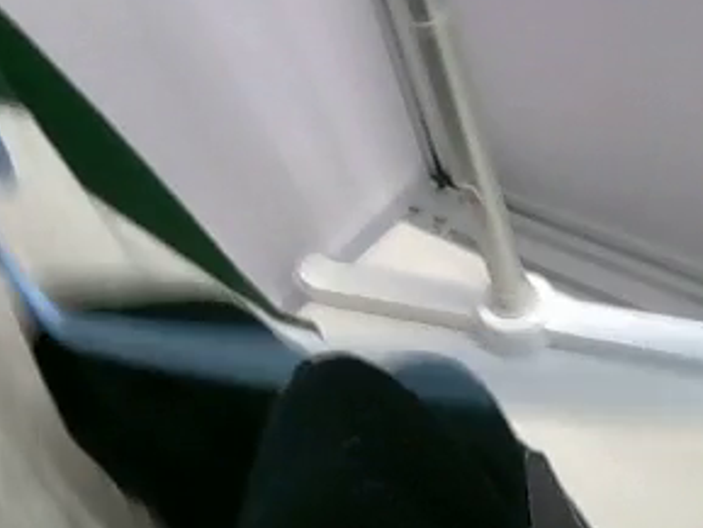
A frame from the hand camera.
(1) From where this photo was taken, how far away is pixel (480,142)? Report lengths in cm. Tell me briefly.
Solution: Somewhere near 56.2 cm.
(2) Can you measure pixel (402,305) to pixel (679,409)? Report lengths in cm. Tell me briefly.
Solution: ~22.4 cm
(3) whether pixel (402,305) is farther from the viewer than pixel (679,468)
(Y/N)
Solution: Y
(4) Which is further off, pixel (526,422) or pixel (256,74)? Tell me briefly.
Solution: The more distant is pixel (256,74).
